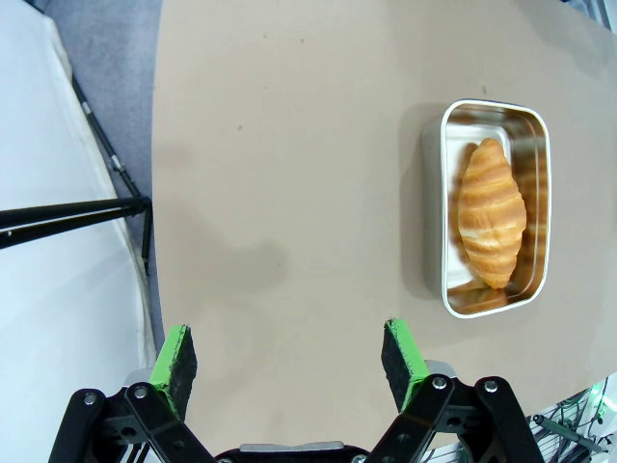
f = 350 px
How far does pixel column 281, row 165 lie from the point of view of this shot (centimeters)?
roughly 29.2cm
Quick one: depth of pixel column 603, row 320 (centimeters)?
roughly 39.4cm
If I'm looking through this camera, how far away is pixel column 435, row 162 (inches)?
roughly 11.4in
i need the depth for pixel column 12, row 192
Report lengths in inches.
roughly 22.6in
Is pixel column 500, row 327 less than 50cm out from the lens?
yes
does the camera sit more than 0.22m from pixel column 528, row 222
yes
